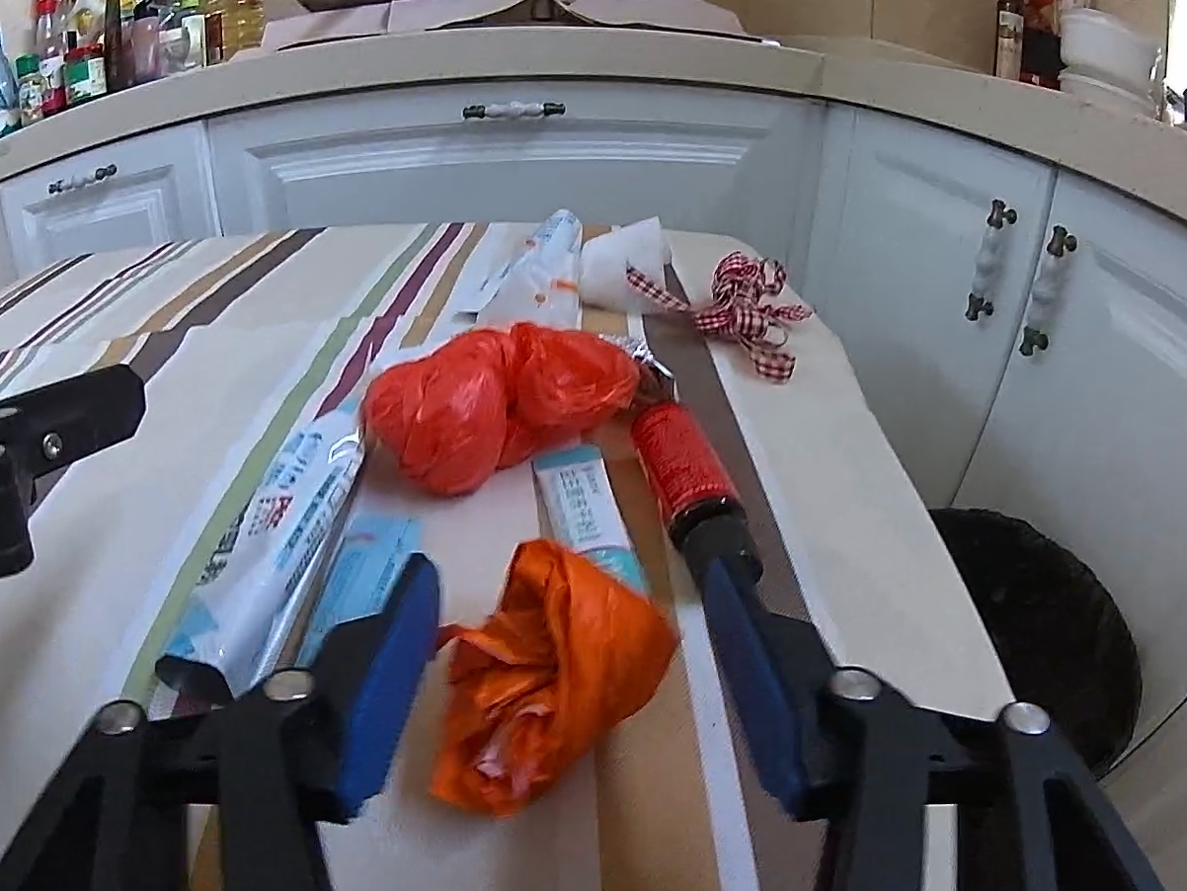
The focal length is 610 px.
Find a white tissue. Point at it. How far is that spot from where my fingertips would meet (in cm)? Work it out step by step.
Where the fingertips would meet: pixel (580, 585), depth: about 12.9 cm
White tissue: pixel (637, 244), depth: about 31.9 cm
Ahead = object depth - fingertip depth = 31.9 - 12.9 = 19.0 cm
Right of the fingertips: about 3.2 cm
Down from the fingertips: about -13.0 cm
Straight-line distance = sqrt(ahead^2 + right^2 + down^2) = sqrt(19.0^2 + 3.2^2 + (-13.0)^2) = 23.2 cm
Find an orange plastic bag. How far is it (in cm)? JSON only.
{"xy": [572, 654], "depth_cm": 11.1}
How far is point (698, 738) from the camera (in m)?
0.13
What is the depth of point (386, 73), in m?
0.60
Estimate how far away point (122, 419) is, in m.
0.12
